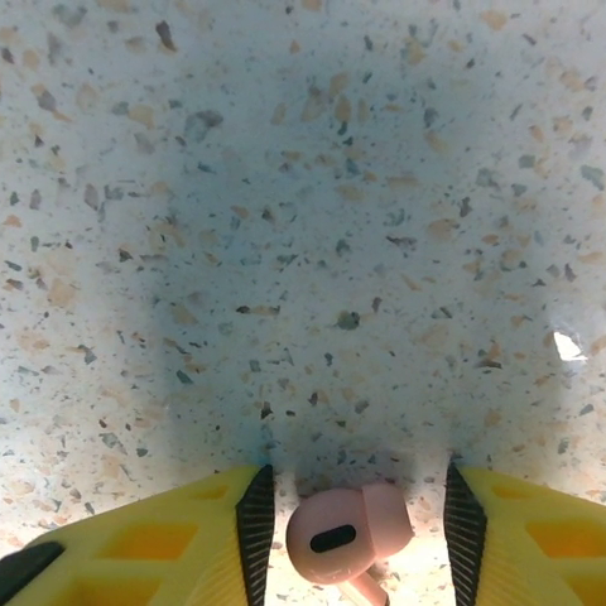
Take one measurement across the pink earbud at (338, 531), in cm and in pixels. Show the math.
Real span ≈ 2.0 cm
Edges: (292, 515), (397, 552)
Span in pixels = sqrt((397 - 292)^2 + (552 - 515)^2) = 111 px
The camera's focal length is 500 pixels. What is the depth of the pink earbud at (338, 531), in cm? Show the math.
Distance from the camera = focal length * real span / span in pixels = 500 * 2.0 / 111 = 9.0 cm
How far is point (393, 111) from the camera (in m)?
0.068
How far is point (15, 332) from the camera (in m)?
0.084
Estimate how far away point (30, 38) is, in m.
0.067
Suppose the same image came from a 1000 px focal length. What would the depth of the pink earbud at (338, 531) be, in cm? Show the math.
Distance from the camera = focal length * real span / span in pixels = 1000 * 2.0 / 111 = 18.0 cm
